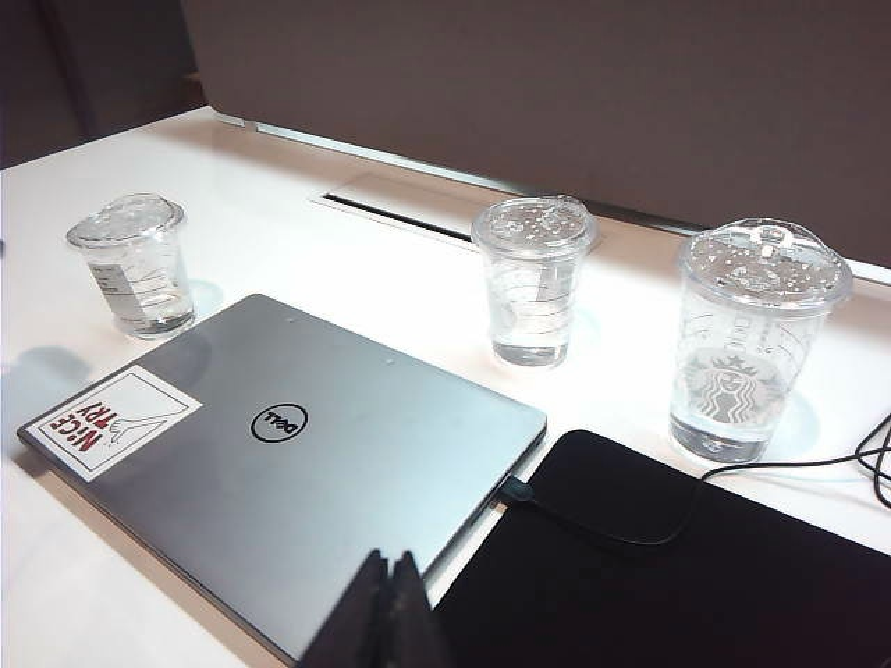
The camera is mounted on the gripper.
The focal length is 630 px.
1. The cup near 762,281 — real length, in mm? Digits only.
164
